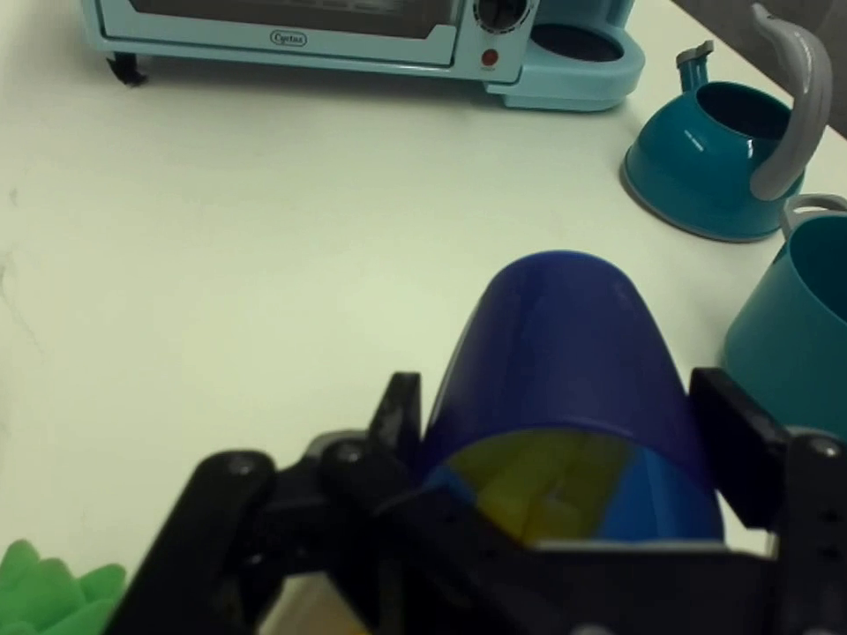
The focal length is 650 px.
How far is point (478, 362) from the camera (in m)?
0.16
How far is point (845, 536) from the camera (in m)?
0.09
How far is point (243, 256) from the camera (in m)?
0.35
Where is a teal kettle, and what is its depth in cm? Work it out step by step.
Pixel: (722, 151)
Endpoints: (680, 95), (807, 162)
Span in the image = √((807 − 680)² + (162 − 95)²) = 144 px
Physical span ≈ 8.9 cm
Distance = focal length × physical span / span in the image = 650 × 8.9 / 144 = 40.2 cm
